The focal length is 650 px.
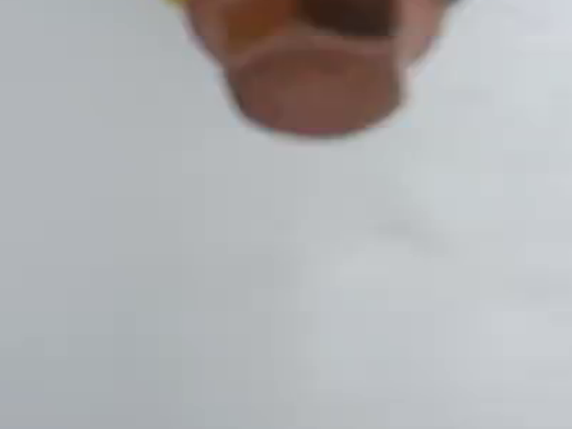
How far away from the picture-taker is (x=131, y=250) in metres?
0.256

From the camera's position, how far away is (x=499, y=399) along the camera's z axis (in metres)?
0.245

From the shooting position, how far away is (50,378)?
10.66 inches

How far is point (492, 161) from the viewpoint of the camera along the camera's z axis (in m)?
0.229

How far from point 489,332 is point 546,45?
0.107 m

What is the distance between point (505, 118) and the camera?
225 millimetres

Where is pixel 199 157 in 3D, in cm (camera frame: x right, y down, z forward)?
(-3.2, -2.2, 24.5)

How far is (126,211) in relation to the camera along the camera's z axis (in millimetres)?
254

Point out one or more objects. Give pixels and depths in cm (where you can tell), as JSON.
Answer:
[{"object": "white sheet", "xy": [344, 345], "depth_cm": 25.1}, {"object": "copper bolt", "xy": [313, 29]}]

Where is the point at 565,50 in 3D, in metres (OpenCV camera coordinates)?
(0.098, -0.057, 0.217)

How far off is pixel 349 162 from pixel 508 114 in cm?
6.0

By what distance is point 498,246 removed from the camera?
23.5 centimetres

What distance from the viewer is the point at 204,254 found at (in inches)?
9.94

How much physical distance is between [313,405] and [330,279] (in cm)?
5.1

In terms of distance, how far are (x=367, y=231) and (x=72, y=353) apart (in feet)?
0.414
